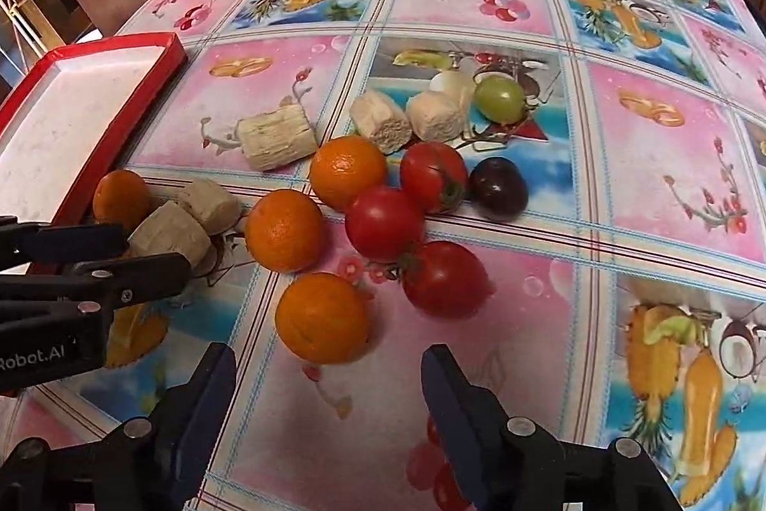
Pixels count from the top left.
Range to the round orange near 321,321?
around 13.5 centimetres
Does the round orange near 321,321 surpass 2 centimetres in width? True or false?
true
need distance the round orange near 321,321 to the green fruit near 498,95
around 14.3 centimetres
